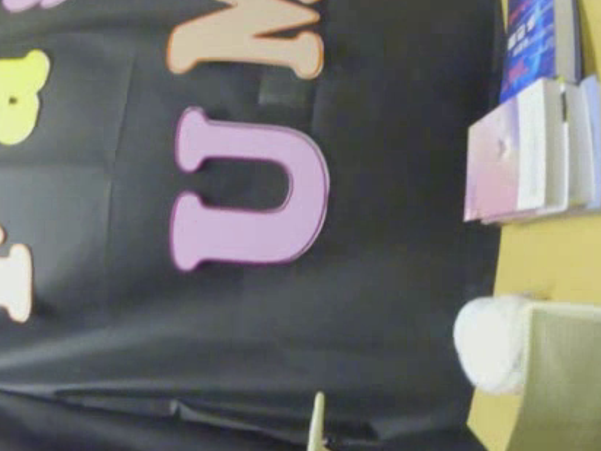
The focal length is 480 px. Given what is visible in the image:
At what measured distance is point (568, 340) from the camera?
0.284 m

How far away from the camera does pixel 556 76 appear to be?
1.547 ft

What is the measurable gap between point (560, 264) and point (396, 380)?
0.448 meters

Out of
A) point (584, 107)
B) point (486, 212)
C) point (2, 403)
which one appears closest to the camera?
point (584, 107)

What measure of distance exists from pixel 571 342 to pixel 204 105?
31.07 inches

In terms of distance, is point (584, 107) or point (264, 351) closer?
point (584, 107)

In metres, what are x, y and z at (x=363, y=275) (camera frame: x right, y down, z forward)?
(0.117, 0.103, 0.871)

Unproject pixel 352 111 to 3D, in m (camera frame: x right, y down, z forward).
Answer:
(0.095, -0.250, 0.881)

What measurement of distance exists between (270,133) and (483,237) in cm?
45.5

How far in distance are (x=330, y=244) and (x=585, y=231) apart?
18.56 inches

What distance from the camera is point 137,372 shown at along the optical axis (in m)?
0.868

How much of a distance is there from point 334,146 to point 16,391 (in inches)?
33.94

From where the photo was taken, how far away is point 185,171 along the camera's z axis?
884 millimetres

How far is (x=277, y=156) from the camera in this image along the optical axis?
0.882 metres

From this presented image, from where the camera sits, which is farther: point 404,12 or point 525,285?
point 404,12

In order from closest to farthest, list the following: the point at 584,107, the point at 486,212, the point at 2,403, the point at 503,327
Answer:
the point at 584,107 < the point at 503,327 < the point at 486,212 < the point at 2,403

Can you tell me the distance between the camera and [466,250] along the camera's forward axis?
86.8 cm

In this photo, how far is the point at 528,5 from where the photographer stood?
56.9cm

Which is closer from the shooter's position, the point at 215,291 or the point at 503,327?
the point at 503,327

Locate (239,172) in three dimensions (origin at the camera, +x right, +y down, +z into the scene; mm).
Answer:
(-111, -115, 882)

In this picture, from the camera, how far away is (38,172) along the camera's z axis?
0.891 meters

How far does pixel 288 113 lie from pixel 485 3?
0.525 m

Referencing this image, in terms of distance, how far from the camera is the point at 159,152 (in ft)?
2.906
